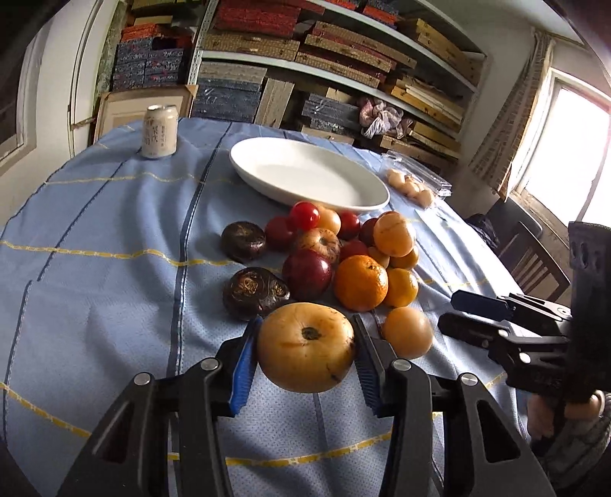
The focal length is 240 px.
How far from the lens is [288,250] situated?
225mm

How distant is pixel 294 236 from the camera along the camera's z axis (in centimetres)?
21.5

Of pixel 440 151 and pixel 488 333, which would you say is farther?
pixel 440 151

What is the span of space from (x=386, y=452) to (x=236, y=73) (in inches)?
60.63

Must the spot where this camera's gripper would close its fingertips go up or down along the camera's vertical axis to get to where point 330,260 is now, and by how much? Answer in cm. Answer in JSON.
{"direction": "up", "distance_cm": 3.5}

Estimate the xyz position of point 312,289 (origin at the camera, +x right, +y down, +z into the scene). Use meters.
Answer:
(0.005, 0.021, 0.172)

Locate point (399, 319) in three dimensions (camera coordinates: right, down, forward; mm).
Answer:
(74, 47, 172)

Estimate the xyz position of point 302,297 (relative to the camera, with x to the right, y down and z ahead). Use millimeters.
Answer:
(-3, 28, 174)

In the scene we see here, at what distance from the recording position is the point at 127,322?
12.2 cm

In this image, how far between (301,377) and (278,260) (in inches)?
5.50

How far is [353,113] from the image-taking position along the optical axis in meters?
1.251

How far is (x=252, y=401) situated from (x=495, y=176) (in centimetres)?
173.1

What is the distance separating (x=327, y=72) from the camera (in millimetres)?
1034

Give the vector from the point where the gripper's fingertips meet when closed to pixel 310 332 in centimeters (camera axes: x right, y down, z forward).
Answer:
(0.2, -0.5, -3.6)

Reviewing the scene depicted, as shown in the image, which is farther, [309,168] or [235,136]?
[235,136]

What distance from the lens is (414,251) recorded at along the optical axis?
0.244m

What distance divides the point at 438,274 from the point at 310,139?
1.850 feet

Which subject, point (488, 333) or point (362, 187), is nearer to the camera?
point (488, 333)

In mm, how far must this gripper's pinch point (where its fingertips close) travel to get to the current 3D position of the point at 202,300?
81

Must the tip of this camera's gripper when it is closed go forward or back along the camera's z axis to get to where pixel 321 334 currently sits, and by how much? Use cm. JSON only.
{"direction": "back", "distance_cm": 3.7}

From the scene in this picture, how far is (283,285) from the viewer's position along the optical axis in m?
0.166

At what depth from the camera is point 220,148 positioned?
0.398 m

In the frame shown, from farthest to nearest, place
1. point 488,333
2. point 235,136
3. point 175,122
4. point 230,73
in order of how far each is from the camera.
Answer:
point 230,73 → point 235,136 → point 175,122 → point 488,333

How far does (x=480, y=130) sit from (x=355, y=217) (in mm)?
1837

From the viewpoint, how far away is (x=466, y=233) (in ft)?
1.488

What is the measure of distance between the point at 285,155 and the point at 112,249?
0.341 metres

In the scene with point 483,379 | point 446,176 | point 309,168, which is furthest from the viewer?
point 446,176
